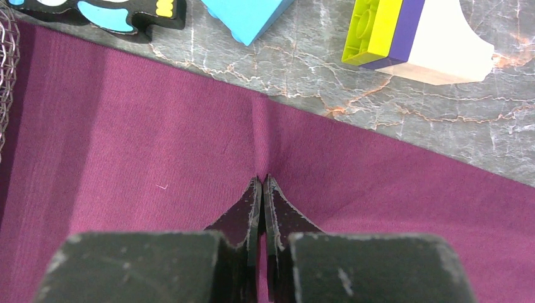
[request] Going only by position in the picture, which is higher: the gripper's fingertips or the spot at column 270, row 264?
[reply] The gripper's fingertips.
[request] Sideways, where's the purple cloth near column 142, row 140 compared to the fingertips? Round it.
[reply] Left 6 cm.
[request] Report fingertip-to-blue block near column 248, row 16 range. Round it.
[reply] 8 cm.
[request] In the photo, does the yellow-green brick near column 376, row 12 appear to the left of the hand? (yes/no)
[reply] No.
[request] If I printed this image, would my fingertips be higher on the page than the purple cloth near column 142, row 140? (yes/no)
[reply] No.
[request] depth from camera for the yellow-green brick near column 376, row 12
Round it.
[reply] 11 cm.
